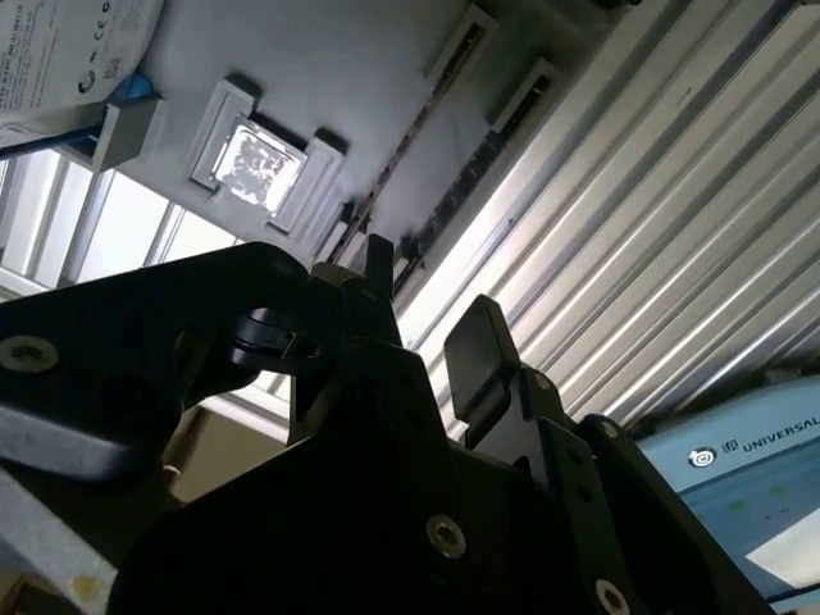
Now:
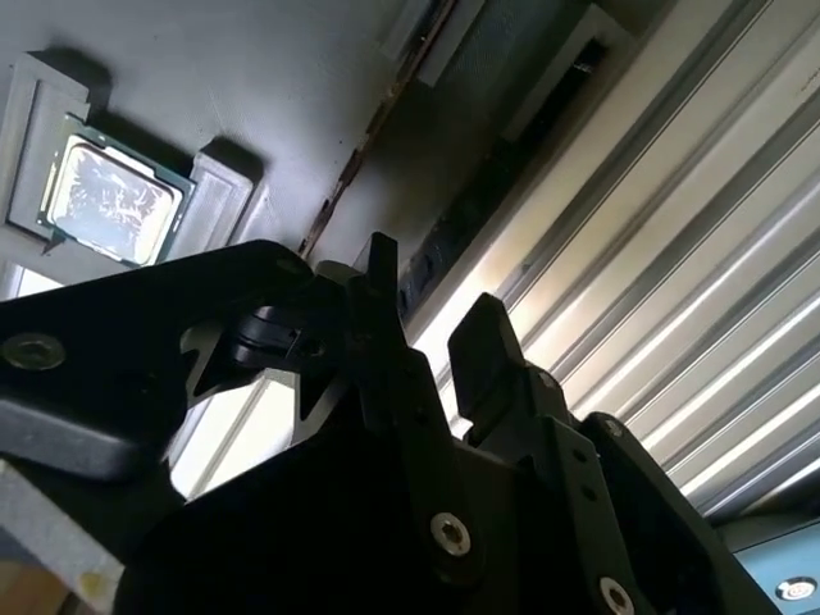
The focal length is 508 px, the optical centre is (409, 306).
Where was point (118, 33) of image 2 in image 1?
[271, 67]
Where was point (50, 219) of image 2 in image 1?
[218, 176]
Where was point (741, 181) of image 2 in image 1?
[645, 162]
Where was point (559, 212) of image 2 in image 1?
[530, 180]
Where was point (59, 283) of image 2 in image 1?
[205, 223]
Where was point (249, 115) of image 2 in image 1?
[342, 116]
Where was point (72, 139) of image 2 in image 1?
[240, 127]
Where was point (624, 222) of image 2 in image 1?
[572, 188]
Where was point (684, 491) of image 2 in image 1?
[626, 393]
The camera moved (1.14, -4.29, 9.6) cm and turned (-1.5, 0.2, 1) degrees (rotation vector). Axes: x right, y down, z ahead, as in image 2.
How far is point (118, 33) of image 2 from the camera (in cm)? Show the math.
Same point in image 1: (271, 67)
Lens distortion: small
With the camera's turn undone = (271, 67) rotated by (1.5, -0.2, -1) degrees = (263, 53)
Disparity in x = 263 - 118 = 145 px
Pixels from centre = 263 - 409 = -146 px
Depth = (focal length × move right - pixels from centre × move ahead) / disparity = (508 × 1.14 - (-146) × 9.6) / 145 = (579.12 - (-1401.6)) / 145 = 1980.72 / 145 = 13.7 cm
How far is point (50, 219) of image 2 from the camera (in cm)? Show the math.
Same point in image 1: (218, 176)
Lens distortion: small
With the camera's turn undone = (218, 176) rotated by (1.5, -0.2, -1) degrees = (212, 165)
Disparity in x = 212 - 50 = 162 px
Pixels from centre = 212 - 409 = -197 px
Depth = (focal length × move right - pixels from centre × move ahead) / disparity = (508 × 1.14 - (-197) × 9.6) / 162 = (579.12 - (-1891.2)) / 162 = 2470.32 / 162 = 15.2 cm
